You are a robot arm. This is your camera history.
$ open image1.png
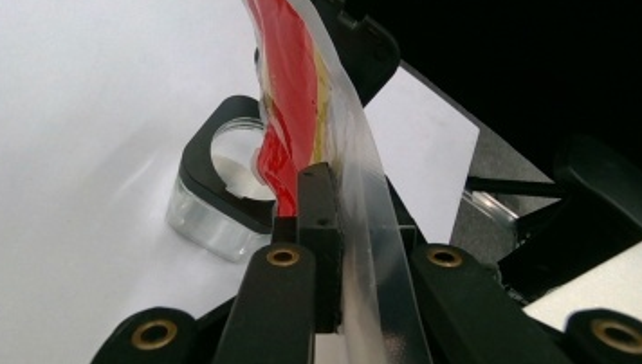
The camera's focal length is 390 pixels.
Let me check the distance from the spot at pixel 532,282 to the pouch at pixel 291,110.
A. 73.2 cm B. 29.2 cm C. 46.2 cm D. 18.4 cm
C
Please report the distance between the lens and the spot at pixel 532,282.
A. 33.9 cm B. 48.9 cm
B
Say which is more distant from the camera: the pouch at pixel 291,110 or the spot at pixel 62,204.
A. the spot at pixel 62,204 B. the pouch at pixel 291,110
A
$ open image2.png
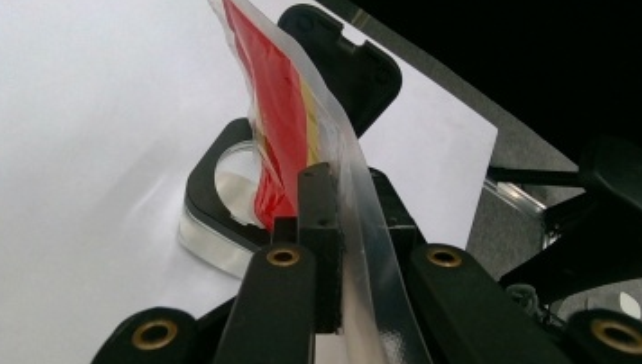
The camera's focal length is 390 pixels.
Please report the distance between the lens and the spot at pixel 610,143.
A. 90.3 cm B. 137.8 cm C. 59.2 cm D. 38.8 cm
D
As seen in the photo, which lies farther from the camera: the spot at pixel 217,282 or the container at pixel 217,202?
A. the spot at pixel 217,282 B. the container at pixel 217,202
A
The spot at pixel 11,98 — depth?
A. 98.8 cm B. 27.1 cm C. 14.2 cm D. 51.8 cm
B
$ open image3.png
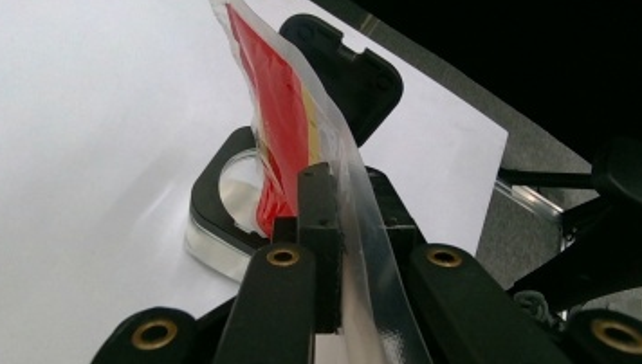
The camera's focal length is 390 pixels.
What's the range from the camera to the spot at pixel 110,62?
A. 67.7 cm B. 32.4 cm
B
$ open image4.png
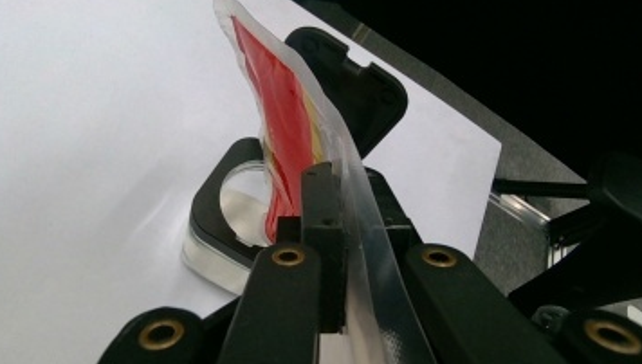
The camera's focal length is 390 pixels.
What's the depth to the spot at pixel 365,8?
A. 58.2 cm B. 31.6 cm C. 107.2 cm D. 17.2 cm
C
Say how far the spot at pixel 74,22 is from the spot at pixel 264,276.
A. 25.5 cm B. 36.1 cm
B
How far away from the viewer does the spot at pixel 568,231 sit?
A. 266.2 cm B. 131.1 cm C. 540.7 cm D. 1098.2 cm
B
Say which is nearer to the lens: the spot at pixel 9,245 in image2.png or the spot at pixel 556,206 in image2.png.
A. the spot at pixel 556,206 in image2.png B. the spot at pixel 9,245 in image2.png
B
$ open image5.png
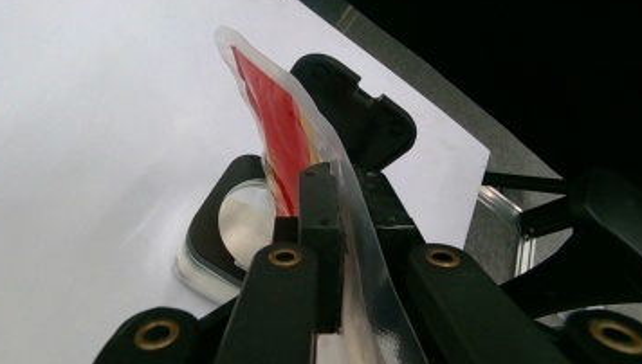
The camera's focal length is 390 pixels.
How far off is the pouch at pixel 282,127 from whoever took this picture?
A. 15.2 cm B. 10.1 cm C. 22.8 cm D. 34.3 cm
A
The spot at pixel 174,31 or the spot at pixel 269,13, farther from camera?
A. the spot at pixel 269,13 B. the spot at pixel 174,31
A
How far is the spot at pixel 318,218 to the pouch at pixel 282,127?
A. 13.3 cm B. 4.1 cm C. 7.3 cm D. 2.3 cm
C
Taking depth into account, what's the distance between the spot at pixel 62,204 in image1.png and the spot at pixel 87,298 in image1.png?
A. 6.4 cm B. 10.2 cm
A
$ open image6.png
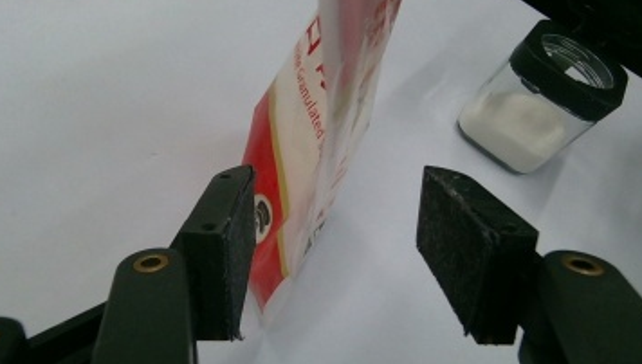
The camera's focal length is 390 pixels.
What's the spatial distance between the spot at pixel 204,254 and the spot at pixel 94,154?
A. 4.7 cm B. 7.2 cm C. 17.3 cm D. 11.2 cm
C
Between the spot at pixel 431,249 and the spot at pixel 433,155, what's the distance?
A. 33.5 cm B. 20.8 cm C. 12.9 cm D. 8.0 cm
B
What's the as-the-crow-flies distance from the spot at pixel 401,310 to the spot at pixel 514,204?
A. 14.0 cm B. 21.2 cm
A
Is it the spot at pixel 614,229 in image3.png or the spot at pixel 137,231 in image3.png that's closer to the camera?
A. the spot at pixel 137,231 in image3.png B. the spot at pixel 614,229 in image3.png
A
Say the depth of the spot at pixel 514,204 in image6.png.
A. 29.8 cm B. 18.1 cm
A
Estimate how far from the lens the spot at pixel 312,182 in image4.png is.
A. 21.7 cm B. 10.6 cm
B
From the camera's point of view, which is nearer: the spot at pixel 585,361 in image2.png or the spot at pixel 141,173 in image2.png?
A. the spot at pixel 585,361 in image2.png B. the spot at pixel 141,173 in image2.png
A
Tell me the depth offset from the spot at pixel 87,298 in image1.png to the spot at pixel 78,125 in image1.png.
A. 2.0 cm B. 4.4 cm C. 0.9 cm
B
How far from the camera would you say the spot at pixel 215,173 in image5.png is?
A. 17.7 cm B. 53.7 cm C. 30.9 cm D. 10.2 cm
C
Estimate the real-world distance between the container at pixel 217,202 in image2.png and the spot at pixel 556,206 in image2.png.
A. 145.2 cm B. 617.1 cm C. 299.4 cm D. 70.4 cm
A
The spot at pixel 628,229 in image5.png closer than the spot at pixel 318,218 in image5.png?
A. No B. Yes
A
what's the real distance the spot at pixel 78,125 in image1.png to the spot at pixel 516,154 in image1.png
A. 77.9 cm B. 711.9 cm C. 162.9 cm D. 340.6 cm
C
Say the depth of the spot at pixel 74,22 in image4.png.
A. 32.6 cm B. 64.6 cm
A
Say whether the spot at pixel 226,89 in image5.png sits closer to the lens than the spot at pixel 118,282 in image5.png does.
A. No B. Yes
A
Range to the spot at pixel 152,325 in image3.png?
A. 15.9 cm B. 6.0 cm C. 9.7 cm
B
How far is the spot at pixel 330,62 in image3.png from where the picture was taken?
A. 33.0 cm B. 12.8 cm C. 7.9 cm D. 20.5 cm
D
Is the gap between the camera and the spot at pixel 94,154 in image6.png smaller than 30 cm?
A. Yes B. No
A
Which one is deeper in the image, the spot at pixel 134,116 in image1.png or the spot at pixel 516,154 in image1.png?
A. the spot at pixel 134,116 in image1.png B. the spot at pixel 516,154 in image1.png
B
